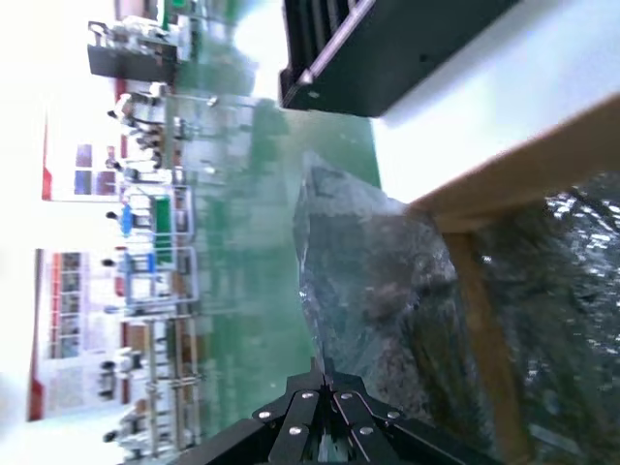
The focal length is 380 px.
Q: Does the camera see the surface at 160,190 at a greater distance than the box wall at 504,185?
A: Yep
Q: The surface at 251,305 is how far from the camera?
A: 3.740 meters
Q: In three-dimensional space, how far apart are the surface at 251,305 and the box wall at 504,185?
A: 3.617 meters
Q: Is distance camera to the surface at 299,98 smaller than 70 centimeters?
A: Yep
